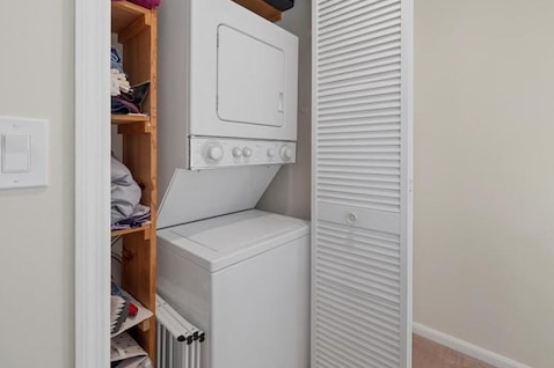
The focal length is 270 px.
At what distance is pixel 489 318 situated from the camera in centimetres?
180

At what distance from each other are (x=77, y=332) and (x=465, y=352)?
7.87ft

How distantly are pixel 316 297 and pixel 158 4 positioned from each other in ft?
5.66

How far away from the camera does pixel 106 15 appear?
0.66 meters

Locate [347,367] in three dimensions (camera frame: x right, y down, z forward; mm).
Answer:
(407, 1010, 1548)

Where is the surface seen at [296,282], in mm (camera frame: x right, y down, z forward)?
(130, 569, 1626)

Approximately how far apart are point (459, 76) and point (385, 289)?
5.21ft

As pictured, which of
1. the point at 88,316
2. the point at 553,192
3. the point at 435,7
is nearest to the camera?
the point at 88,316

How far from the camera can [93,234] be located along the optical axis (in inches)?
27.6

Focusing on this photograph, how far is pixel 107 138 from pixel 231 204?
1218mm

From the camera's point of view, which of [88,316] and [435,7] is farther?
[435,7]

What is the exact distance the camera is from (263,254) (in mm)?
1411

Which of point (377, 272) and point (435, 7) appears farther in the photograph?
point (435, 7)

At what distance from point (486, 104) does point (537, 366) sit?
1750 millimetres

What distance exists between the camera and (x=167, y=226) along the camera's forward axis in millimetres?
1636

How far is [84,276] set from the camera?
695 millimetres

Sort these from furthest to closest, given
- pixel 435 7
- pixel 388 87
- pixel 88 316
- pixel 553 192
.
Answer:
pixel 435 7
pixel 553 192
pixel 388 87
pixel 88 316

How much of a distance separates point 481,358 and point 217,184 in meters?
2.20

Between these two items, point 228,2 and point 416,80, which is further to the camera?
point 416,80

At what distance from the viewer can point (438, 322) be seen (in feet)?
6.78

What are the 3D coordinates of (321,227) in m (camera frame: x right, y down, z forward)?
(0.28, 0.25, 1.60)

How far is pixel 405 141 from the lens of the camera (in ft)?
3.95

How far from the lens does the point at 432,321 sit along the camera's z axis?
2100 mm
